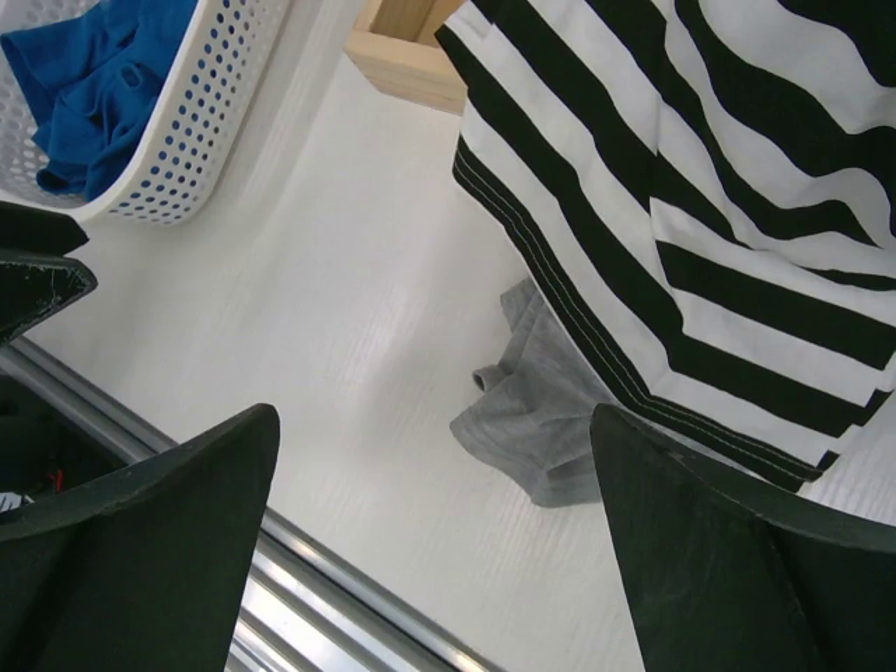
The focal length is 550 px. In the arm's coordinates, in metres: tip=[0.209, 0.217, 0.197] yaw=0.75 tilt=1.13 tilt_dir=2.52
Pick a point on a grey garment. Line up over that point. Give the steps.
Grey garment: at (527, 426)
Where the gripper would land: (553, 438)
Offset right in the image ≈ -0.012 m
Offset up in the image ≈ 0.006 m
Image right, in the arm's axes = (cos(yaw), sin(yaw)) = (cos(0.75), sin(0.75)) = (0.732, 0.682)
Image up, in the arm's axes = (-sin(yaw), cos(yaw)) = (-0.682, 0.732)
Move = offset right · image right + offset up · image up = -0.012 · (0.732, 0.682) + 0.006 · (-0.682, 0.732) = (-0.013, -0.004) m
Target = tip + move = (0.209, 0.217) + (-0.013, -0.004) = (0.196, 0.213) m
Distance to move = √((-0.013)² + (-0.004)²) = 0.014 m
Lined up before the move (within 0.02 m)? 0.014 < 0.02, so yes
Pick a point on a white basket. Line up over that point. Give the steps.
White basket: at (170, 178)
Where the gripper would land: (553, 438)
Offset right in the image ≈ -0.263 m
Offset up in the image ≈ 0.187 m
Image right, in the arm's axes = (cos(yaw), sin(yaw)) = (cos(0.75), sin(0.75)) = (0.732, 0.682)
Image up, in the arm's axes = (-sin(yaw), cos(yaw)) = (-0.682, 0.732)
Move = offset right · image right + offset up · image up = -0.263 · (0.732, 0.682) + 0.187 · (-0.682, 0.732) = (-0.320, -0.042) m
Target = tip + move = (0.209, 0.217) + (-0.320, -0.042) = (-0.111, 0.175) m
Distance to move = √((-0.320)² + (-0.042)²) = 0.323 m
Lined up before the move (within 0.02 m)? 0.323 ≥ 0.02, so no
